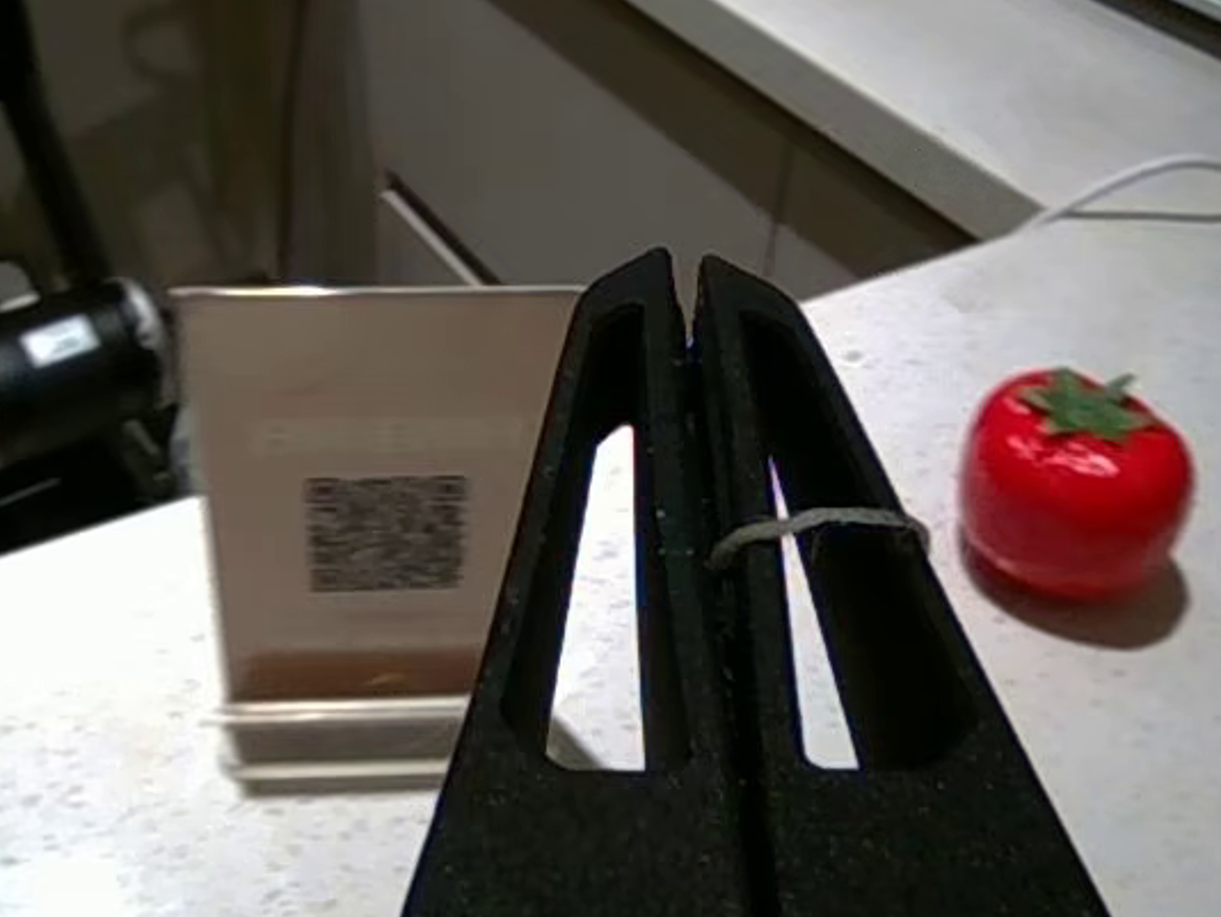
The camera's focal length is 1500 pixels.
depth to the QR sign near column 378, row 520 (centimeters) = 40.9
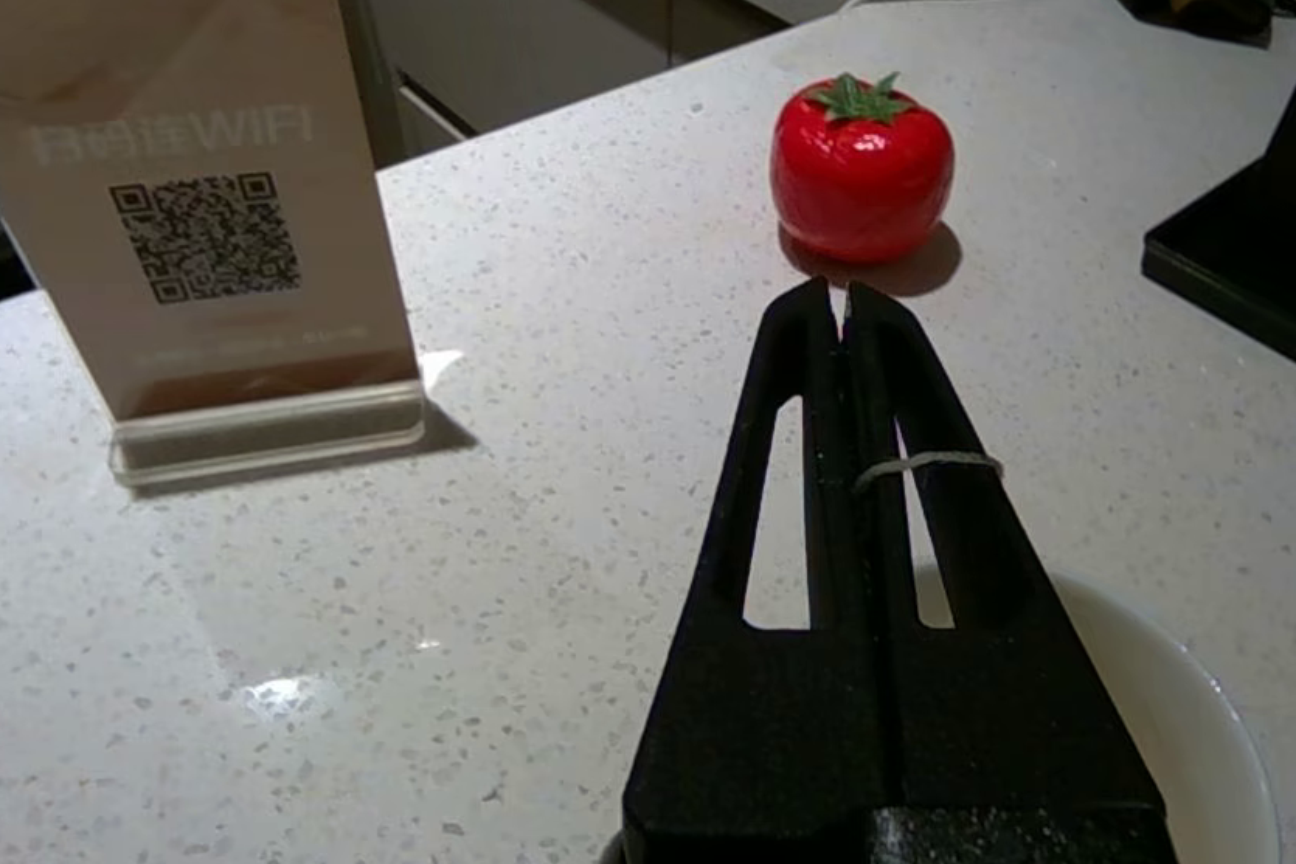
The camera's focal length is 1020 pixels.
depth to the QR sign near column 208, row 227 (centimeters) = 29.8
